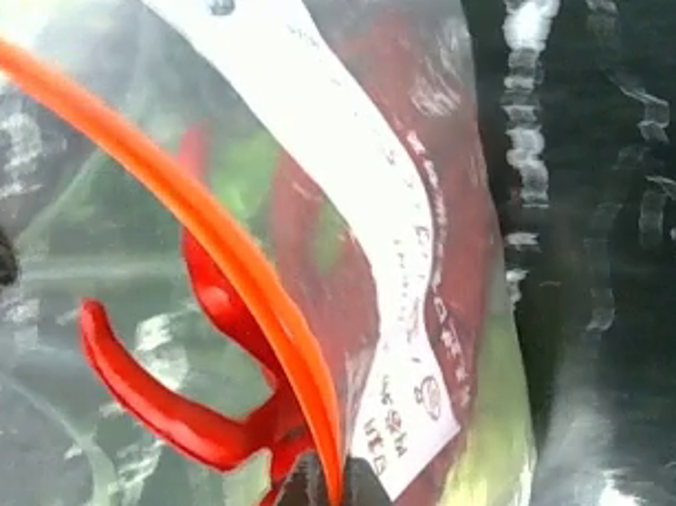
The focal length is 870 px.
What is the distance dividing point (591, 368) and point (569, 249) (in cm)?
5.5

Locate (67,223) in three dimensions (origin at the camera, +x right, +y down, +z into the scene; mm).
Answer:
(-153, -16, 493)

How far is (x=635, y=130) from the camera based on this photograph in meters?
0.39

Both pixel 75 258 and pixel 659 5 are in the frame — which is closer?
pixel 659 5

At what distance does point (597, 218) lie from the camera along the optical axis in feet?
1.29

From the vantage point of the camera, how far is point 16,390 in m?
0.50

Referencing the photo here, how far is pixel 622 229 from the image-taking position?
38.9 centimetres

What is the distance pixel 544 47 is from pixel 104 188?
0.800 ft

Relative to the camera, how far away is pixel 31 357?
49.9 cm

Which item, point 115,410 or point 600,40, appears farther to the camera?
point 115,410

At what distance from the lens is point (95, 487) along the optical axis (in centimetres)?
48.1

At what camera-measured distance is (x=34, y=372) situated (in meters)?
0.50

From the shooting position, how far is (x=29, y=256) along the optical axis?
501 mm

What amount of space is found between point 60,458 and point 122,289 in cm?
10.7

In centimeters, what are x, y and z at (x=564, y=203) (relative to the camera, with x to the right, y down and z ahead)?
(10.4, -2.2, 39.9)

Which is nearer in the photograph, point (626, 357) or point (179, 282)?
point (626, 357)

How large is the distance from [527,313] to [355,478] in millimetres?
290
